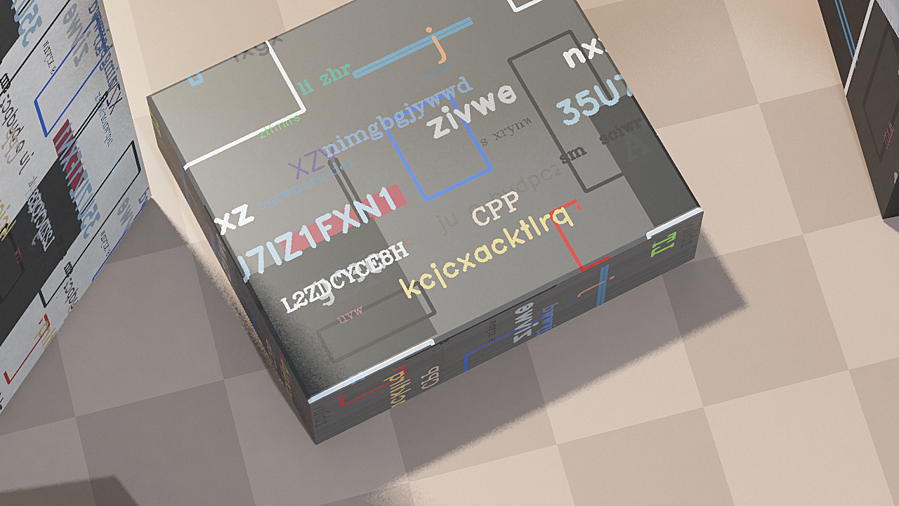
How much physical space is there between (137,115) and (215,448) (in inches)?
2.90

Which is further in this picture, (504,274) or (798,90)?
(798,90)

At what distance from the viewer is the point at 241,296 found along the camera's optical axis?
56.5cm

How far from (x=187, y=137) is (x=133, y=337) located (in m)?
0.043

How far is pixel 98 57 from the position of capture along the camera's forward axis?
51.3cm

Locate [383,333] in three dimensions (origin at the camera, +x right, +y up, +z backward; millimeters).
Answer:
(-13, -15, -543)

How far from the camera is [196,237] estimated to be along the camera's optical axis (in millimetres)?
578

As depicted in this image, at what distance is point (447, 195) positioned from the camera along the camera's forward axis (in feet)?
1.817

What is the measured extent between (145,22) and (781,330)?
146mm

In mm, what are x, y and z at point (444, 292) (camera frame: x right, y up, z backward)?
(-1, -7, -546)

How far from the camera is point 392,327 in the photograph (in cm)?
54.4

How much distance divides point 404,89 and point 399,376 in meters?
0.057

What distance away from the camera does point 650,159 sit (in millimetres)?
556

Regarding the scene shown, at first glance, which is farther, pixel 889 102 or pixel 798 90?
pixel 798 90

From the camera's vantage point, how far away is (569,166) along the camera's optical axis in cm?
55.6

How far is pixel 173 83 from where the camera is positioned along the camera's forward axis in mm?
591

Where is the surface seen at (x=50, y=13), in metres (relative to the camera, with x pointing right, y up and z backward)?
(-0.067, 0.040, -0.482)

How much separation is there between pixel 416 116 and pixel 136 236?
6.4 cm

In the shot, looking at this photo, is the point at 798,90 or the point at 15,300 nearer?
the point at 15,300

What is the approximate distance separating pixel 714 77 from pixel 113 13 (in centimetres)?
12.5

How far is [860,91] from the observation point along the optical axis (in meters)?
0.576
